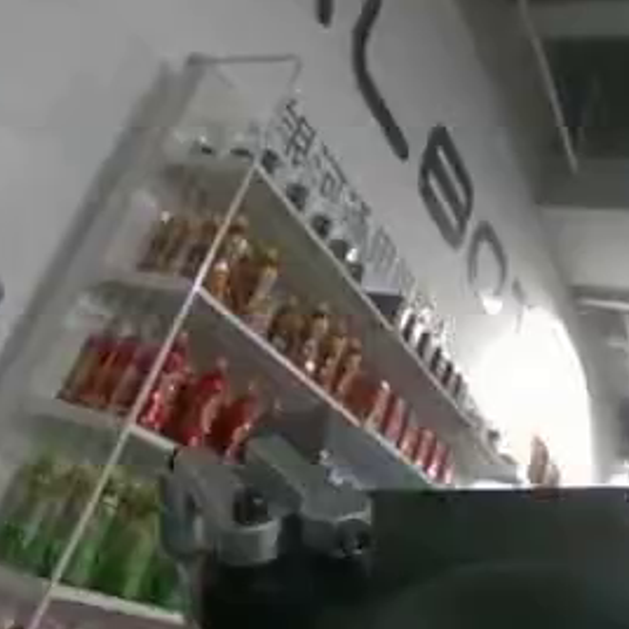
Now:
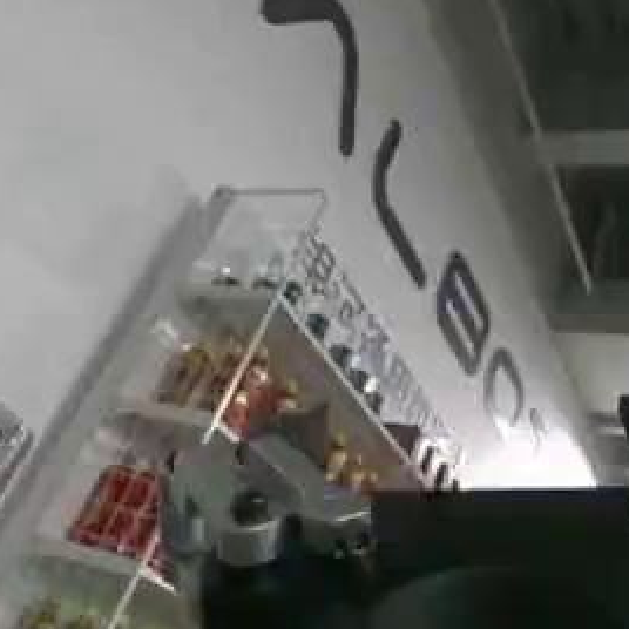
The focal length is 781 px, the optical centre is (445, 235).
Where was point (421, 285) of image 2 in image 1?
[403, 157]
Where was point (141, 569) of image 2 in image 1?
[130, 425]
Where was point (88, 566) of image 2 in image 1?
[79, 424]
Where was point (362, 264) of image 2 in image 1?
[342, 135]
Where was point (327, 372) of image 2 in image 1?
[308, 241]
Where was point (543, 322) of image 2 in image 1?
[526, 197]
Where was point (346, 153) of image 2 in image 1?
[323, 22]
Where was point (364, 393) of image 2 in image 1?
[346, 262]
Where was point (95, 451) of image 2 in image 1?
[79, 317]
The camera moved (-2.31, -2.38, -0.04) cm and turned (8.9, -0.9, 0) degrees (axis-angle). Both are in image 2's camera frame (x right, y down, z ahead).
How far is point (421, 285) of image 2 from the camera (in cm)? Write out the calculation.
Same point in image 1: (403, 157)
Lens distortion: small
With the camera's turn undone = (403, 157) rotated by (-8.9, 0.9, 0) degrees = (415, 279)
Disparity in x = 415 - 421 = -6 px, too small to triangulate
Depth by eye ≈ 330.6 cm
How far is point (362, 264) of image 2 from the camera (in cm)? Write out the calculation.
Same point in image 1: (342, 135)
Lens distortion: small
With the camera's turn undone = (342, 135) rotated by (-8.9, 0.9, 0) degrees = (355, 257)
Disparity in x = 355 - 362 = -7 px, too small to triangulate
Depth by eye ≈ 285.9 cm
